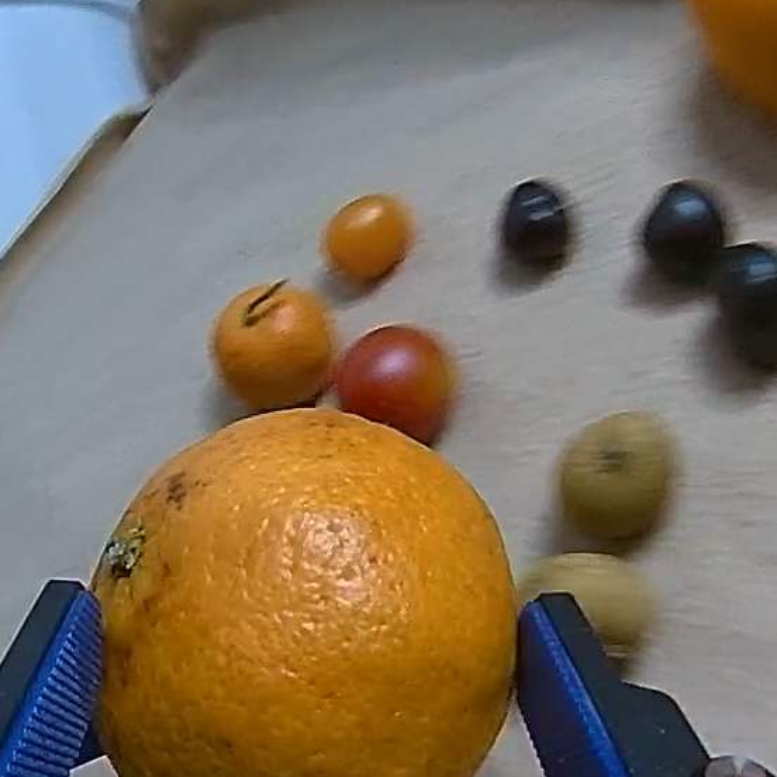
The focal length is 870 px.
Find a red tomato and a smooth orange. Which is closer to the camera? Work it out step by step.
Red tomato: at (399, 376), depth: about 21.7 cm
Smooth orange: at (273, 338), depth: about 24.7 cm
Depths: 21.7 < 24.7
Answer: red tomato
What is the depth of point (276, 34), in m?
0.396
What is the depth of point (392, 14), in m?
0.346
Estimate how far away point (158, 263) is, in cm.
34.7
